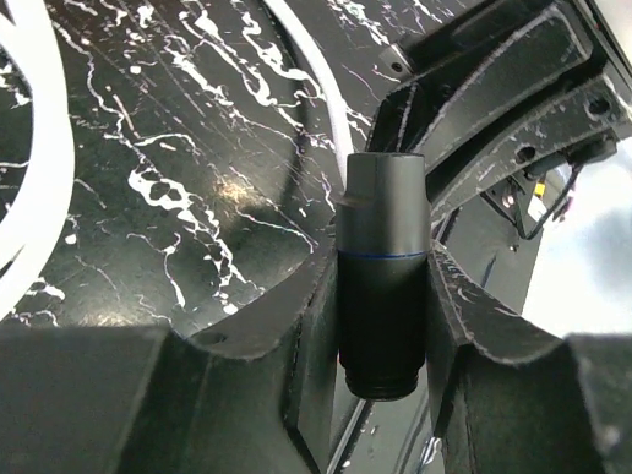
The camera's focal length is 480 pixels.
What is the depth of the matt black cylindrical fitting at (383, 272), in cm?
12.0
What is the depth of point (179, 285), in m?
0.318
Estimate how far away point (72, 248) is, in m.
0.290
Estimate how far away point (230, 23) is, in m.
0.423
